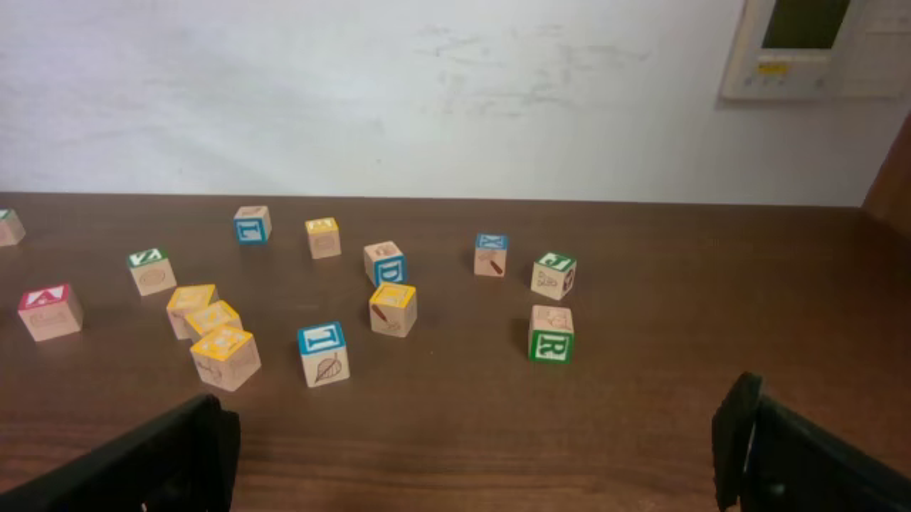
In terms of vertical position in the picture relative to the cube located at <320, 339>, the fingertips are further down.
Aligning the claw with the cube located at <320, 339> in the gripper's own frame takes 9.3 centimetres to the left and 11.8 centimetres down.
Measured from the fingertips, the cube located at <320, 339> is 24.9 centimetres away.
